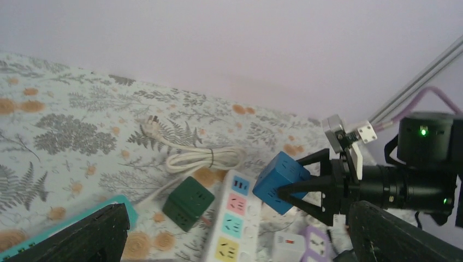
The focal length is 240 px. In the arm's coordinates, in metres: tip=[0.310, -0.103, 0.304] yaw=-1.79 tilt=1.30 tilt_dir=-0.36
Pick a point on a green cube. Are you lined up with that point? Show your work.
Green cube: at (190, 198)
Going straight down, the gripper lands: below the picture
Gap right in the picture ~ 0.038 m
Gap up in the picture ~ 0.148 m
Picture right, in the arm's axes = (cos(yaw), sin(yaw)) = (cos(-1.79), sin(-1.79)) = (-0.217, -0.976)
Picture up, in the arm's axes = (-sin(yaw), cos(yaw)) = (0.976, -0.217)
Move = gap right * picture right + gap up * picture up = 0.038 * (-0.217, -0.976) + 0.148 * (0.976, -0.217) = (0.136, -0.069) m
New position = tip + move = (0.310, -0.103) + (0.136, -0.069) = (0.446, -0.172) m
Length of the move = sqrt(0.136**2 + (-0.069)**2) = 0.153 m
Lined up (within 0.02 m)? 0.153 >= 0.02, so no
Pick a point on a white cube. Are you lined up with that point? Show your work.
White cube: at (288, 250)
Going straight down, the gripper lands: below the picture
Gap right in the picture ~ 0.212 m
Gap up in the picture ~ 0.102 m
Picture right, in the arm's axes = (cos(yaw), sin(yaw)) = (cos(-1.79), sin(-1.79)) = (-0.217, -0.976)
Picture up, in the arm's axes = (-sin(yaw), cos(yaw)) = (0.976, -0.217)
Move = gap right * picture right + gap up * picture up = 0.212 * (-0.217, -0.976) + 0.102 * (0.976, -0.217) = (0.054, -0.229) m
New position = tip + move = (0.310, -0.103) + (0.054, -0.229) = (0.364, -0.332) m
Length of the move = sqrt(0.054**2 + (-0.229)**2) = 0.235 m
Lined up (within 0.02 m)? 0.235 >= 0.02, so no
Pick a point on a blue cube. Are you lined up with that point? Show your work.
Blue cube: at (283, 172)
Going straight down, the gripper lands: below the picture
Gap right in the picture ~ 0.140 m
Gap up in the picture ~ 0.159 m
Picture right, in the arm's axes = (cos(yaw), sin(yaw)) = (cos(-1.79), sin(-1.79)) = (-0.217, -0.976)
Picture up, in the arm's axes = (-sin(yaw), cos(yaw)) = (0.976, -0.217)
Move = gap right * picture right + gap up * picture up = 0.140 * (-0.217, -0.976) + 0.159 * (0.976, -0.217) = (0.125, -0.171) m
New position = tip + move = (0.310, -0.103) + (0.125, -0.171) = (0.435, -0.274) m
Length of the move = sqrt(0.125**2 + (-0.171)**2) = 0.212 m
Lined up (within 0.02 m)? 0.212 >= 0.02, so no
